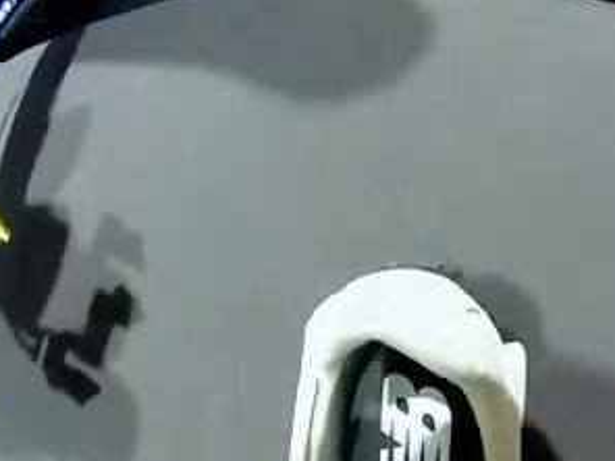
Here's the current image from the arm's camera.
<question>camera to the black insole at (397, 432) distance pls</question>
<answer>16.2 centimeters</answer>
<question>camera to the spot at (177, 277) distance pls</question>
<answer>28.0 centimeters</answer>
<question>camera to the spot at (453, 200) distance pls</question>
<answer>23.2 centimeters</answer>
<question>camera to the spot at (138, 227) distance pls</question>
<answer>30.9 centimeters</answer>
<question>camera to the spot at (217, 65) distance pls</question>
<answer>34.3 centimeters</answer>
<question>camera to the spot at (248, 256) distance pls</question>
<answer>26.5 centimeters</answer>
